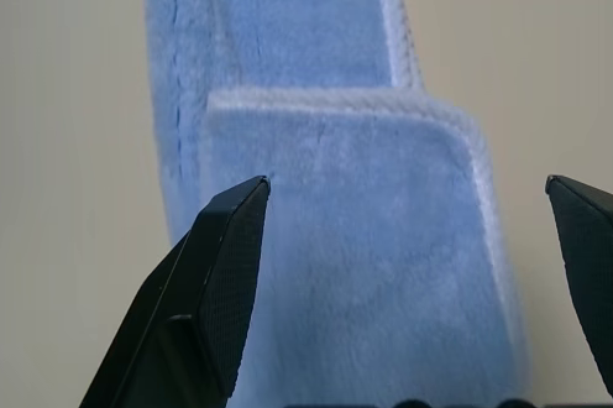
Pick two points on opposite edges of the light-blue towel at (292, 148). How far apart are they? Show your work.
Real span ≈ 13.5 cm
Opposite edges: (161, 174), (463, 116)
Span in the image = √((463 - 161)² + (174 - 116)²) = 308 px
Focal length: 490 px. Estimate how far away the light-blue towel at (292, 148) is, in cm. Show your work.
Distance = focal length · real span / span in the image = 490 · 13.5 / 308 = 21.5 cm
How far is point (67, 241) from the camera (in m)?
0.197
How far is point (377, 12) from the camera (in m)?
0.218
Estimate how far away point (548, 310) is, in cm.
22.0
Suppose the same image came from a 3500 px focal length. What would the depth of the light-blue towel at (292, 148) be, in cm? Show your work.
Distance = focal length · real span / span in the image = 3500 · 13.5 / 308 = 153.4 cm
